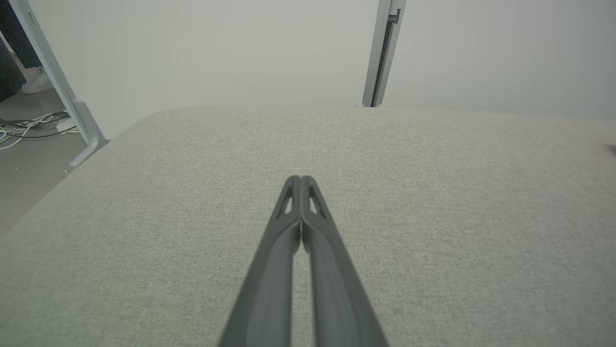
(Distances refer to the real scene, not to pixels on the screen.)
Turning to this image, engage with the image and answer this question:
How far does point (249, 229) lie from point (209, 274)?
49 mm

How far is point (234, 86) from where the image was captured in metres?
0.738

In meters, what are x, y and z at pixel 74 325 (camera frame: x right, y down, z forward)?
(-0.165, 0.113, 0.159)

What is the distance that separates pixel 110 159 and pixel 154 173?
96 mm

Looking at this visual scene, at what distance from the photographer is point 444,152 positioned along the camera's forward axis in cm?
30.4

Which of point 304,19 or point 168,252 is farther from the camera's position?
point 304,19

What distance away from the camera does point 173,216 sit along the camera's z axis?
23.2 centimetres

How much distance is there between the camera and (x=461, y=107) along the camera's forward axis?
72.6cm

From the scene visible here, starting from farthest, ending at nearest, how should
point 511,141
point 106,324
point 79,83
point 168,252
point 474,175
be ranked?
1. point 79,83
2. point 511,141
3. point 474,175
4. point 168,252
5. point 106,324

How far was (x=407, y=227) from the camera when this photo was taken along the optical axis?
8.49 inches

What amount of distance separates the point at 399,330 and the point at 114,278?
22.1 cm

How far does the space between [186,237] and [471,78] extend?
2.691 feet

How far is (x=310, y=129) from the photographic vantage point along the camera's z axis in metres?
0.359

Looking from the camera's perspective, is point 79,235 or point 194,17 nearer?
point 79,235

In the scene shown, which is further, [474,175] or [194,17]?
[194,17]

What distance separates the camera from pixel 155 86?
753 millimetres

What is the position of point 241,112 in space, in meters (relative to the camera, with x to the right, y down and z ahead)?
(-0.118, -0.101, 0.433)

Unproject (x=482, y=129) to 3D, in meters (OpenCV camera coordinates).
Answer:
(0.278, -0.060, 0.363)

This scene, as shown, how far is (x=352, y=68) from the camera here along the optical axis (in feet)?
2.240

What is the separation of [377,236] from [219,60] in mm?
690

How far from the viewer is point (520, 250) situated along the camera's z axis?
0.644 ft

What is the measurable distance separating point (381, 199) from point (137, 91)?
875mm

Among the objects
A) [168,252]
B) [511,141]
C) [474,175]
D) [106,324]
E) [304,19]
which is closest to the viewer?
[106,324]
